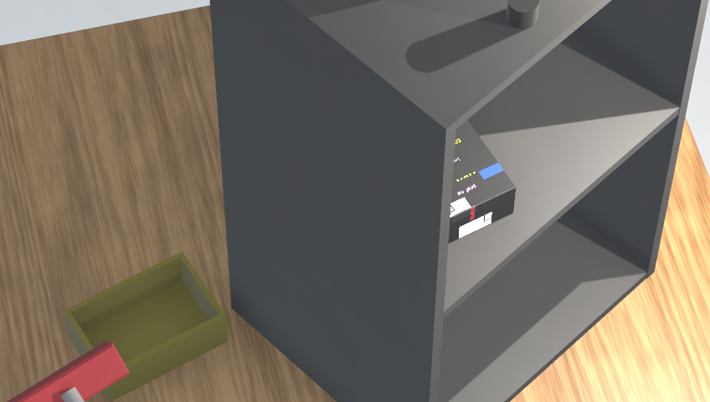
how far past the cap at x=522, y=12 is the tray at x=150, y=322, depth-wise
Measure in m. Digits only.
0.47
Camera-to-point x=655, y=227 range (m)? Digits only.
2.12
Quick one: point x=437, y=249 or point x=140, y=317, which is farther out from the camera?
point x=140, y=317
